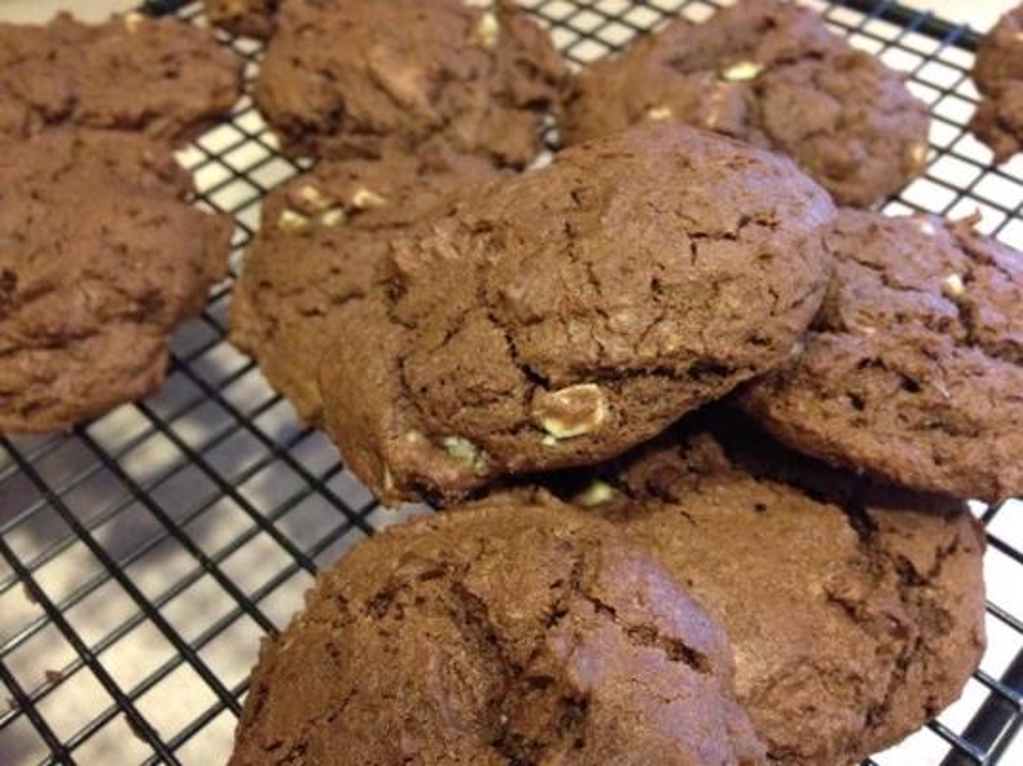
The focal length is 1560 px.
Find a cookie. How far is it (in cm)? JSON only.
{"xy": [573, 313], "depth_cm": 20.3}
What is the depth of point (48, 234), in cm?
26.9
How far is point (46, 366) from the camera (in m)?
0.26
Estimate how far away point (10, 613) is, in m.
0.28
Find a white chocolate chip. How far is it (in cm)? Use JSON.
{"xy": [571, 410], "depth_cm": 20.3}
